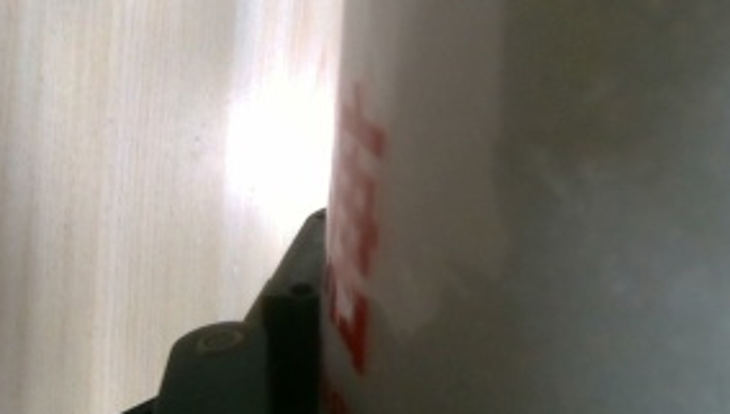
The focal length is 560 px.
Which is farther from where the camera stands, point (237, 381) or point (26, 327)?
point (26, 327)

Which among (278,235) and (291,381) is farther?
(278,235)

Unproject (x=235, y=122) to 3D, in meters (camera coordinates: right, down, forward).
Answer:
(-0.049, -0.033, 0.223)

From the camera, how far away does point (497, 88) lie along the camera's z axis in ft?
0.17

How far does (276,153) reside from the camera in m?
0.25

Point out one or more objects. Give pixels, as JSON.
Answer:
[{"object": "bag", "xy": [659, 207]}]

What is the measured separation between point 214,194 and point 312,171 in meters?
0.07

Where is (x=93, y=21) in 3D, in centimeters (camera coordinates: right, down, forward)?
(-7.5, -5.2, 16.5)

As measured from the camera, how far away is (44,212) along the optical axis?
156mm

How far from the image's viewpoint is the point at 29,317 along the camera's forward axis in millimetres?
154

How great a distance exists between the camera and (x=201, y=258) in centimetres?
21.0

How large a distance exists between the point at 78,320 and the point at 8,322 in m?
0.02

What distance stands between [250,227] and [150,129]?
6.3 cm

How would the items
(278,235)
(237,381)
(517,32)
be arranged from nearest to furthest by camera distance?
1. (517,32)
2. (237,381)
3. (278,235)

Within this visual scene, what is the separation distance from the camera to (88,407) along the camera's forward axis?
171 mm

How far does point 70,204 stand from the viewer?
0.16m

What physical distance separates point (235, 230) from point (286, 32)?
0.09m

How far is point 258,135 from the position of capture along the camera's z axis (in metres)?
0.24
